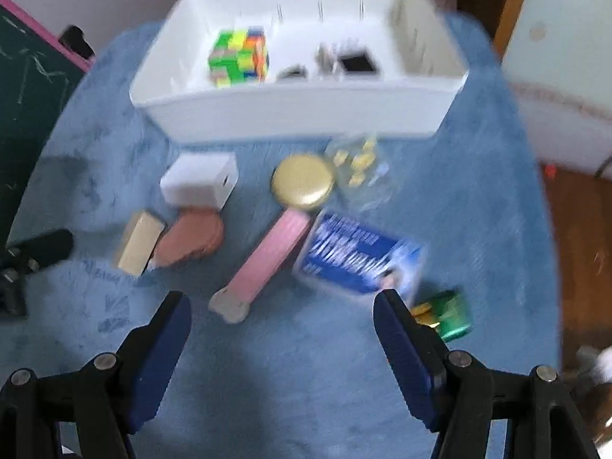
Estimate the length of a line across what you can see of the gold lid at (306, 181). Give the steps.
True span ≈ 5.5 cm
Opposite edges: (272, 175), (333, 187)
Span in pixels = √((333 − 272)² + (187 − 175)²) = 62 px
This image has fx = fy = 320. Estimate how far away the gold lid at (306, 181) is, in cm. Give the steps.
Distance = focal length × true span ÷ span in pixels = 320 × 5.5 ÷ 62 = 28.4 cm
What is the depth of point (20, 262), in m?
0.113
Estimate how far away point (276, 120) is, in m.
0.286
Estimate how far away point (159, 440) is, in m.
0.208
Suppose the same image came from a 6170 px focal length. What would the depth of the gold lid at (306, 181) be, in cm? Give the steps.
Distance = focal length × true span ÷ span in pixels = 6170 × 5.5 ÷ 62 = 547.3 cm
